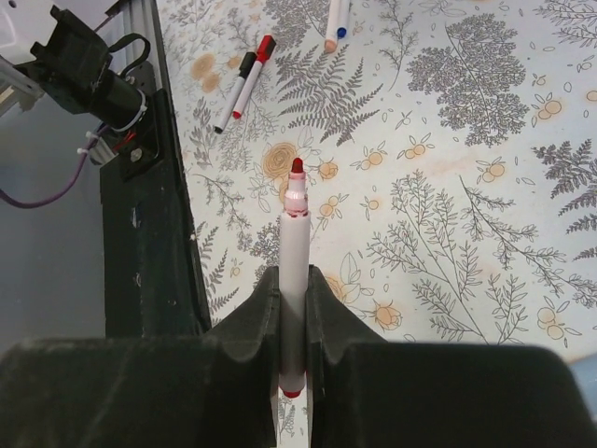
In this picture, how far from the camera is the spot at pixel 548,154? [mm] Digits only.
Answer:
253
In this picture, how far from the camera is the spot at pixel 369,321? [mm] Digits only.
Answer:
271
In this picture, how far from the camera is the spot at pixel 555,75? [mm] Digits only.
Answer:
269
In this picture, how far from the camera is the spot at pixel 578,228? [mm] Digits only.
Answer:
230
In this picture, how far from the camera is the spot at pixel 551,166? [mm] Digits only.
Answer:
249
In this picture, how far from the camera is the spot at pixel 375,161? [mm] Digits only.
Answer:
314
